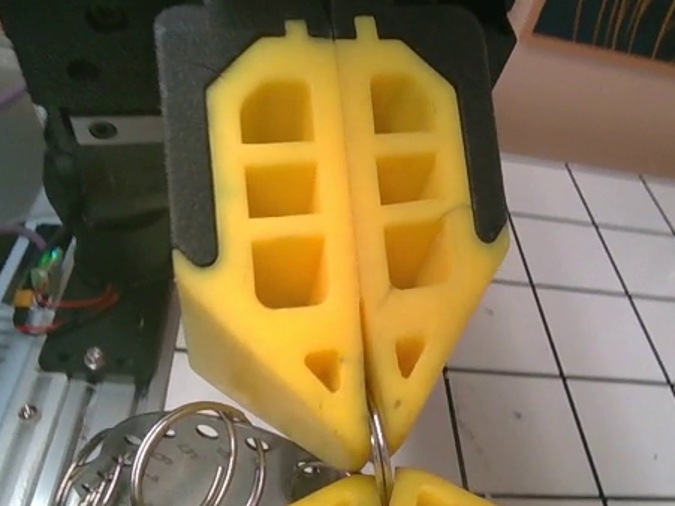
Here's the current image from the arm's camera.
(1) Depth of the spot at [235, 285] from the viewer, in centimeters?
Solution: From where the picture was taken, the spot at [235, 285] is about 8.1 centimeters away.
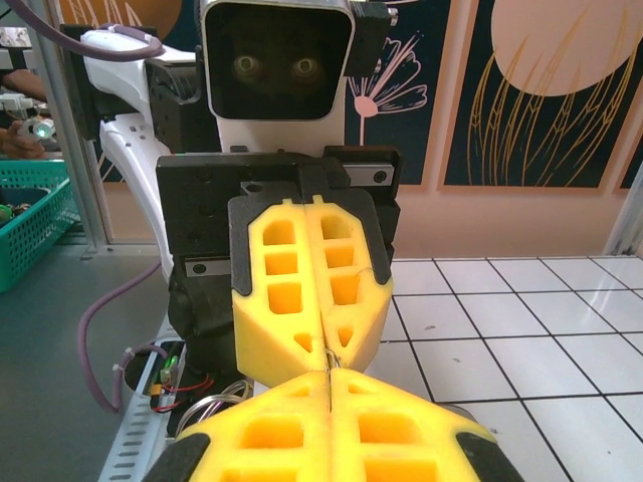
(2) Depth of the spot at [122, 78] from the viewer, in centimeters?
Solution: From where the picture was taken, the spot at [122, 78] is about 36.2 centimeters away.
